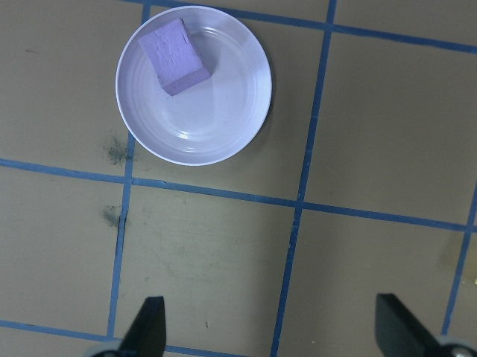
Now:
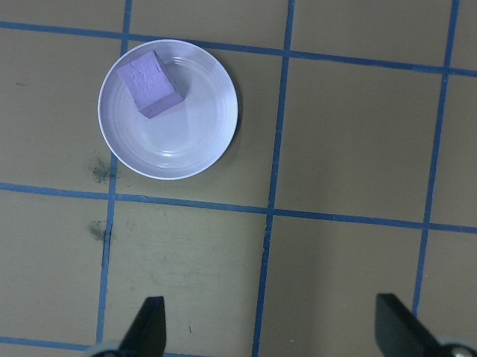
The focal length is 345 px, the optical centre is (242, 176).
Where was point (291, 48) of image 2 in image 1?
[335, 22]
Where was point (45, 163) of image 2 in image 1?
[56, 140]
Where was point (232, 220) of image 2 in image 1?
[257, 212]
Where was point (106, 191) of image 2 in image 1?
[122, 174]
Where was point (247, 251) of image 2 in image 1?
[271, 246]
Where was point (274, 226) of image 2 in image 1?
[303, 221]
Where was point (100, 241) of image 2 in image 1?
[115, 227]
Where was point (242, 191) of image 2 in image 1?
[270, 181]
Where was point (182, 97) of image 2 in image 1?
[209, 73]
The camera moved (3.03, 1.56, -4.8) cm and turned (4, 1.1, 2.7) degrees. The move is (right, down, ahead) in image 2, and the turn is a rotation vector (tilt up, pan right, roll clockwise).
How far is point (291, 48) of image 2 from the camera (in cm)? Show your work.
Match in image 1: (335, 22)
Lens distortion: small
Without the rotation = (335, 22) rotated by (-4, -1.1, -2.7) degrees = (319, 47)
Shift in x = 319 - 291 = 28 px
Pixels from centre = 319 - 242 = 77 px
Depth = (focal length * move right - pixels from centre * move ahead) / shift = (345 * 3.03 - 77 * (-4.8)) / 28 = (1045.35 - (-369.6)) / 28 = 1414.95 / 28 = 50.5 cm
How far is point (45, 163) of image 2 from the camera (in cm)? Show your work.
Match in image 1: (56, 140)
Lens distortion: small
Without the rotation = (56, 140) rotated by (-4, -1.1, -2.7) degrees = (47, 173)
Shift in y = 173 - 163 = 10 px
Pixels from centre = 173 - 176 = -3 px
Depth = (focal length * move down - pixels from centre * move ahead) / shift = (345 * 1.56 - (-3) * (-4.8)) / 10 = (538.2 - 14.4) / 10 = 523.8 / 10 = 52.4 cm
